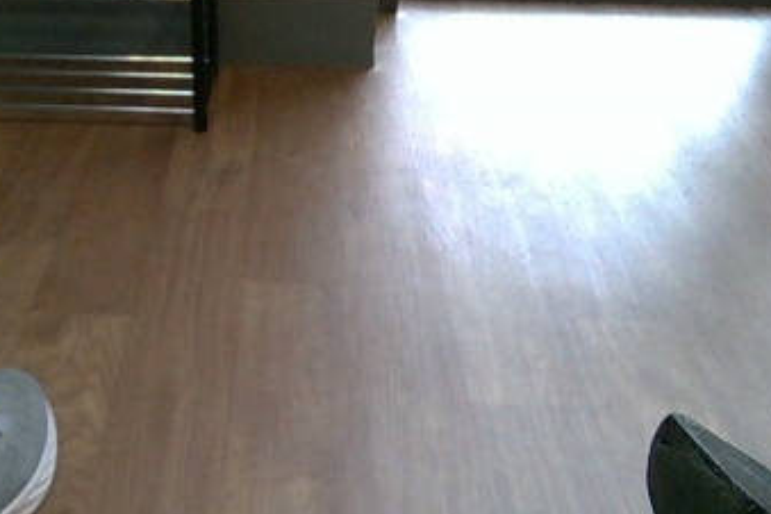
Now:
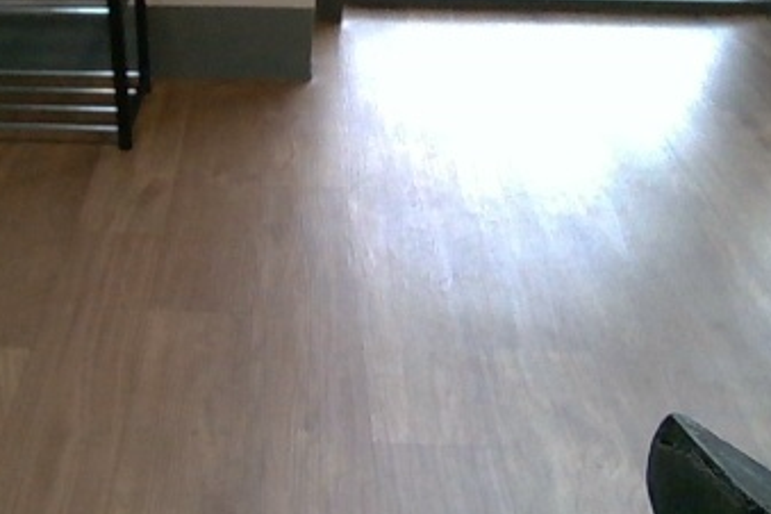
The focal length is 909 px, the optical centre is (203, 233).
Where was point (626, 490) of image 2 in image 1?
hidden
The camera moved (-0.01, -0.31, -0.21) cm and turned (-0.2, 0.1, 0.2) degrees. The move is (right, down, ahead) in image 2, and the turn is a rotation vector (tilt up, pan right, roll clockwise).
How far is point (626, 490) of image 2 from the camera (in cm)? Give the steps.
Match in image 1: hidden, so can't triangulate
Estimated depth: about 71.6 cm
